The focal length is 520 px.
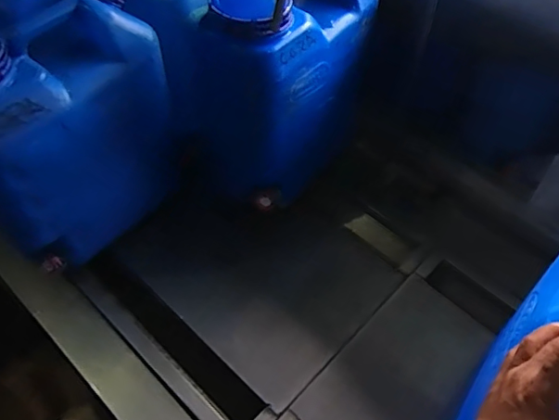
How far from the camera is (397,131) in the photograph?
3.218 ft

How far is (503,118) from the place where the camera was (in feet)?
3.015

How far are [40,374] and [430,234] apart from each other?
0.816 m

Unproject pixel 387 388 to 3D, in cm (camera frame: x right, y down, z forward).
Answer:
(17.5, 28.8, 84.1)

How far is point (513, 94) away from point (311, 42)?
39.3 cm

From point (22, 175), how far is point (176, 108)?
250mm

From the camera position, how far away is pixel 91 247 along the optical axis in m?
0.925

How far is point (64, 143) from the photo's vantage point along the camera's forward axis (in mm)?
773

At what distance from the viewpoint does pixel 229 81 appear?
83.1 centimetres

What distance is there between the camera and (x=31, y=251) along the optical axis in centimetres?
87.4

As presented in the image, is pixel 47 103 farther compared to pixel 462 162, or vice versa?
pixel 462 162

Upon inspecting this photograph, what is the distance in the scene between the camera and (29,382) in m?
1.057

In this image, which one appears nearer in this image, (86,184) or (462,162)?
(86,184)

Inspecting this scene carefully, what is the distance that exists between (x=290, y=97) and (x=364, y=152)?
0.260m

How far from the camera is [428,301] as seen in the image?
3.011 ft

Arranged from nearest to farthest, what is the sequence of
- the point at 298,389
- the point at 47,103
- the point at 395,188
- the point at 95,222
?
the point at 47,103, the point at 298,389, the point at 95,222, the point at 395,188

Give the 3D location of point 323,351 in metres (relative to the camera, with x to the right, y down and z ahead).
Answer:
(0.074, 0.228, 0.845)

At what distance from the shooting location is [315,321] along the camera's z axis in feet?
3.520

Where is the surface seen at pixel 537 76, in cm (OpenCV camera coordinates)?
(45.1, -23.3, 86.5)

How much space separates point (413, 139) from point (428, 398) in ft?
1.524

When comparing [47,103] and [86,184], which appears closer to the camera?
[47,103]

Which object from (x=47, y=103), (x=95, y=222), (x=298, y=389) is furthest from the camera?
(x=95, y=222)

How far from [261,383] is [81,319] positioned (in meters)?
0.336
